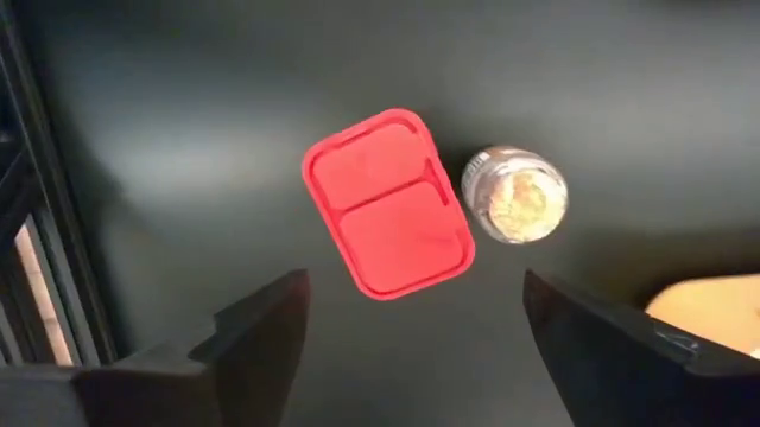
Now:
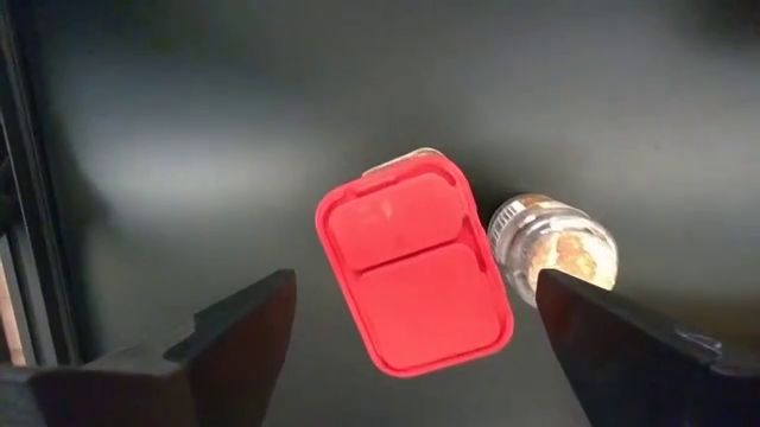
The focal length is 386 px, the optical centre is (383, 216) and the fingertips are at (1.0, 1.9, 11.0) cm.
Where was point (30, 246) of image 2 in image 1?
[55, 230]
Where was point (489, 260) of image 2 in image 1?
[451, 195]
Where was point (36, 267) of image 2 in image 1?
[64, 254]
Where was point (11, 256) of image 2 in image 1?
[39, 238]
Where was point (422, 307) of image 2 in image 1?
[397, 238]
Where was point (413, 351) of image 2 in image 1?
[393, 277]
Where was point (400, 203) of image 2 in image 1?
[372, 150]
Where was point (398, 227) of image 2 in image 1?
[371, 171]
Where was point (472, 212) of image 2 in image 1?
[433, 155]
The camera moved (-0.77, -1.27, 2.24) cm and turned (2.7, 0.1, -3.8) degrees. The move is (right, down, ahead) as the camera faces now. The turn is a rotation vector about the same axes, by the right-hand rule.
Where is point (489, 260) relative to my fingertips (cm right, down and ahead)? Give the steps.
Same point in image 1: (451, 195)
Lens distortion: small
Corrected for the turn = (451, 195) rotated by (-2.7, -0.1, 3.8) degrees = (451, 218)
Parallax in y = 218 - 260 = -42 px
Pixels from centre = 218 - 216 = 2 px
Depth = (focal length × move down - pixels from centre × move ahead) / parallax = (386 × (-1.27) - 2 × 2.24) / (-42) = (-490.22 - 4.48) / (-42) = -494.7 / (-42) = 11.8 cm
Right of the camera = (x - centre x) × depth / focal length = (489 - 383) × 11.8 / 386 = 3.2 cm
Down from the camera = (y - centre y) × depth / focal length = (260 - 216) × 11.8 / 386 = 1.3 cm
Offset = (right, down, depth) - fingertips = (3.2, 1.3, 11.8) - (1.0, 1.9, 11.0) = (2.2, -0.6, 0.8) cm
Would the fingertips close on that exact spot? maybe
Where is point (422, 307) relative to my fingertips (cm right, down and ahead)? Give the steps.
Same point in image 1: (397, 238)
Lens distortion: small
Corrected for the turn = (397, 238) rotated by (-2.7, -0.1, 3.8) degrees = (394, 257)
Parallax in y = 257 - 307 = -50 px
Pixels from centre = 257 - 216 = 41 px
Depth = (focal length × move down - pixels from centre × move ahead) / parallax = (386 × (-1.27) - 41 × 2.24) / (-50) = (-490.22 - 91.84) / (-50) = -582.06 / (-50) = 11.6 cm
Right of the camera = (x - centre x) × depth / focal length = (422 - 383) × 11.6 / 386 = 1.2 cm
Down from the camera = (y - centre y) × depth / focal length = (307 - 216) × 11.6 / 386 = 2.7 cm
Offset = (right, down, depth) - fingertips = (1.2, 2.7, 11.6) - (1.0, 1.9, 11.0) = (0.2, 0.8, 0.6) cm
Would the fingertips close on that exact spot? maybe
